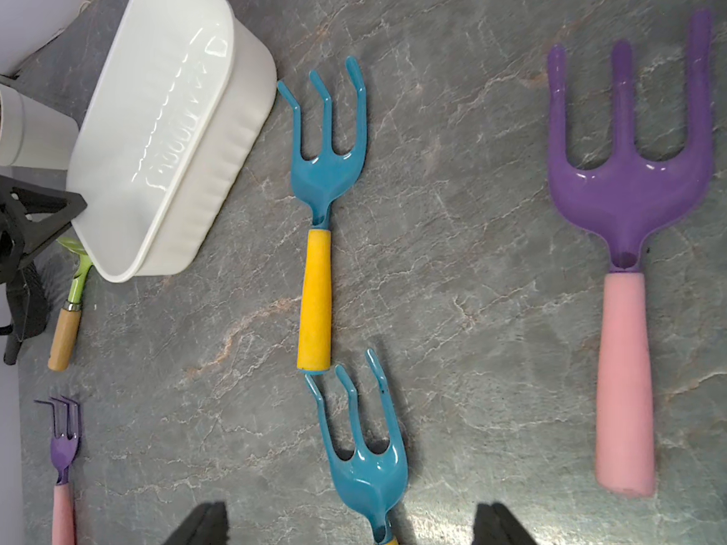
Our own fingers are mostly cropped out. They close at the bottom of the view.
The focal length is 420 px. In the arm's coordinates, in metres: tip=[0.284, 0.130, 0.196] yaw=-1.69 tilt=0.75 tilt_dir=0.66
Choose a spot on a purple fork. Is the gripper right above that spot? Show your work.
Purple fork: pixel (623, 199)
Going straight down, the gripper lands at: (518, 397)
Error right in the image ≈ 0.054 m
Error up in the image ≈ 0.102 m
Image right, in the arm's axes = (cos(yaw), sin(yaw)) = (cos(-1.69), sin(-1.69)) = (-0.119, -0.993)
Image up, in the arm's axes = (-sin(yaw), cos(yaw)) = (0.993, -0.119)
Move = error right × image right + error up × image up = 0.054 × (-0.119, -0.993) + 0.102 × (0.993, -0.119) = (0.095, -0.066) m
Target = tip + move = (0.284, 0.130) + (0.095, -0.066) = (0.379, 0.064) m
Distance to move = √(0.095² + (-0.066)²) = 0.116 m
Lined up (within 0.02 m)? 0.116 ≥ 0.02, so no
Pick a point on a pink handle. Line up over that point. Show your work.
Pink handle: pixel (623, 378)
Going straight down, the gripper lands at: (518, 397)
Error right in the image ≈ 0.053 m
Error up in the image ≈ 0.017 m
Image right, in the arm's axes = (cos(yaw), sin(yaw)) = (cos(-1.69), sin(-1.69)) = (-0.119, -0.993)
Image up, in the arm's axes = (-sin(yaw), cos(yaw)) = (0.993, -0.119)
Move = error right × image right + error up × image up = 0.053 × (-0.119, -0.993) + 0.017 × (0.993, -0.119) = (0.011, -0.055) m
Target = tip + move = (0.284, 0.130) + (0.011, -0.055) = (0.295, 0.075) m
Distance to move = √(0.011² + (-0.055)²) = 0.056 m
Already lined up (within 0.02 m)? 0.056 ≥ 0.02, so no
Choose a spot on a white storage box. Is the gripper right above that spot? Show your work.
White storage box: pixel (186, 85)
Going straight down, the gripper lands at: (518, 397)
Error right in the image ≈ -0.310 m
Error up in the image ≈ 0.257 m
Image right, in the arm's axes = (cos(yaw), sin(yaw)) = (cos(-1.69), sin(-1.69)) = (-0.119, -0.993)
Image up, in the arm's axes = (-sin(yaw), cos(yaw)) = (0.993, -0.119)
Move = error right × image right + error up × image up = -0.310 × (-0.119, -0.993) + 0.257 × (0.993, -0.119) = (0.292, 0.277) m
Target = tip + move = (0.284, 0.130) + (0.292, 0.277) = (0.576, 0.407) m
Distance to move = √(0.292² + 0.277²) = 0.402 m
Lined up (within 0.02 m)? 0.402 ≥ 0.02, so no
